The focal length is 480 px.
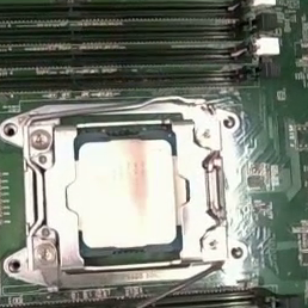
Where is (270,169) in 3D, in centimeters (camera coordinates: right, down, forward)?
(5.0, 0.6, 21.6)

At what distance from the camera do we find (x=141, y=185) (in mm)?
195

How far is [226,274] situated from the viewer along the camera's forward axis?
20.9cm

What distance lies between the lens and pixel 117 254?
0.649 feet

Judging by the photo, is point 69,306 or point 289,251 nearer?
point 69,306

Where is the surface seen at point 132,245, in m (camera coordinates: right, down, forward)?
(-0.009, 0.037, 0.193)

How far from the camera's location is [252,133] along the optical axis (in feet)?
0.706

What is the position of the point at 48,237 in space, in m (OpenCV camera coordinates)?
(-0.043, 0.034, 0.189)

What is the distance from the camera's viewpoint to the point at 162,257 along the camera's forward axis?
0.657ft

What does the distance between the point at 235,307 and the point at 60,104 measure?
0.113 meters

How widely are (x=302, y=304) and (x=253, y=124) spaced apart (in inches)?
3.20

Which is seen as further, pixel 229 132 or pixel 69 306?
pixel 229 132

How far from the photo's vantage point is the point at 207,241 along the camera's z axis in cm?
20.2

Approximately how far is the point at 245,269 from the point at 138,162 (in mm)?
66

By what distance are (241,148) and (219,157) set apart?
1.4cm

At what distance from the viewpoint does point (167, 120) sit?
0.202 metres

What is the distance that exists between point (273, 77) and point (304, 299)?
3.87 inches

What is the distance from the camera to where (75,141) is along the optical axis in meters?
0.191

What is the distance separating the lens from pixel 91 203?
19.0cm

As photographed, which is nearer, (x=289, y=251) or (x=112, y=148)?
(x=112, y=148)

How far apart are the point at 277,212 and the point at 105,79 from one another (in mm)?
95
